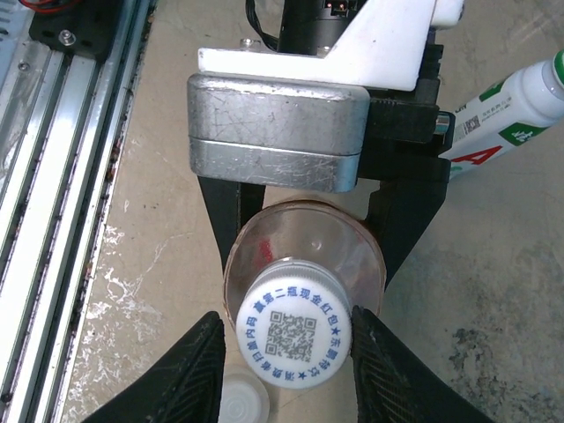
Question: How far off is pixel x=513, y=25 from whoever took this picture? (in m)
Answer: About 0.529 m.

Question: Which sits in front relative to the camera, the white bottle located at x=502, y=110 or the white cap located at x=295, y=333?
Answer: The white cap.

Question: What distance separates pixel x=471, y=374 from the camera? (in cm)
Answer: About 37.4 cm.

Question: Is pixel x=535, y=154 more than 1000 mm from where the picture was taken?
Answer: No.

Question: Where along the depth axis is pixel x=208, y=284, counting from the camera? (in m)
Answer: About 0.327 m.

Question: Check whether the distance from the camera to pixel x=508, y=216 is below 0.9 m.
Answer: Yes.

